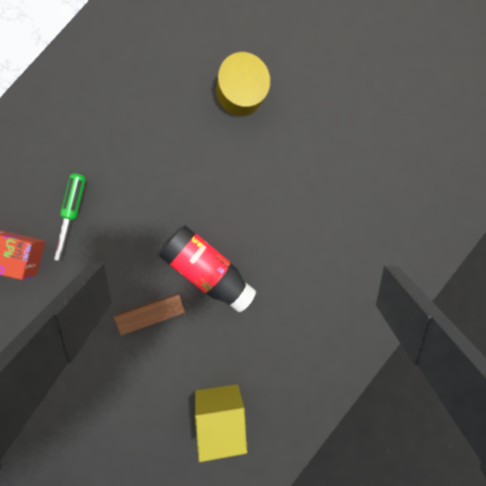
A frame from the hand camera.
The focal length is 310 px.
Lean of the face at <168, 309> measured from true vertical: 90 deg
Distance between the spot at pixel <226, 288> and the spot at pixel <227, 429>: 148 millimetres
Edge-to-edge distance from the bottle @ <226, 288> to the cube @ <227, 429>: 95 millimetres
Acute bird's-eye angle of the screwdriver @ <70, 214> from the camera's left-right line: 75 deg
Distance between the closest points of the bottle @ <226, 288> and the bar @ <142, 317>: 24 millimetres
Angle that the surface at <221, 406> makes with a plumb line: 1 deg
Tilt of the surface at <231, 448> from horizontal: 0 deg
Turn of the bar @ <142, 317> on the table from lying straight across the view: 18 deg
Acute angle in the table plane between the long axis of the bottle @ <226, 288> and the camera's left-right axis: 41 deg
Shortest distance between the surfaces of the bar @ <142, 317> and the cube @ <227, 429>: 94 millimetres
